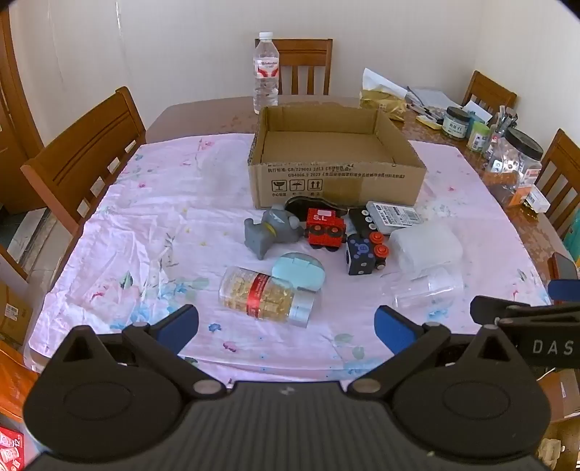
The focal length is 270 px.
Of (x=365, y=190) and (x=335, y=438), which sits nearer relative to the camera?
(x=335, y=438)

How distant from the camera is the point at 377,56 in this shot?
3.731ft

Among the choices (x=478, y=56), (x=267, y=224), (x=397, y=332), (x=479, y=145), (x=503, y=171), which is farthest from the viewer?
(x=478, y=56)

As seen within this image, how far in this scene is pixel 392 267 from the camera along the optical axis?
32.0cm

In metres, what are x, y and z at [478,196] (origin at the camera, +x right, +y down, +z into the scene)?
(0.372, -0.091, 0.424)

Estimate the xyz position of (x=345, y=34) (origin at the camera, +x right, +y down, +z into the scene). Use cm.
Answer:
(29.6, -106.5, 105.1)

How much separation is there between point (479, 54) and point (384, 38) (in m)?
0.65

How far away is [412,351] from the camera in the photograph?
73 millimetres

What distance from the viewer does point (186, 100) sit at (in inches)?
50.48

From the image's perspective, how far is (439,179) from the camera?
455mm

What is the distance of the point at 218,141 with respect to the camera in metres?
0.53

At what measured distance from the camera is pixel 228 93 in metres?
1.28

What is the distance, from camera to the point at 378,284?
30.5cm

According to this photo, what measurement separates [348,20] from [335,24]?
77 mm

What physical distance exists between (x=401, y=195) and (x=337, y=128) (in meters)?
0.25

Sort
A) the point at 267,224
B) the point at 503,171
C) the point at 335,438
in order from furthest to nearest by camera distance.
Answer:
the point at 503,171
the point at 267,224
the point at 335,438

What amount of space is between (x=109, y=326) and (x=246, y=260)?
191 millimetres

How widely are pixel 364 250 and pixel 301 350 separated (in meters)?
0.13

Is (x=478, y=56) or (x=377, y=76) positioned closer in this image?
(x=377, y=76)

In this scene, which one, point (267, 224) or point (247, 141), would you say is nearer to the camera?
point (267, 224)

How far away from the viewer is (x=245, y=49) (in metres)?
1.10

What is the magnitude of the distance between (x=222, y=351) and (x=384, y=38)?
154.9 centimetres

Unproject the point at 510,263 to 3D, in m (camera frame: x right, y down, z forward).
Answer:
(0.355, 0.031, 0.319)
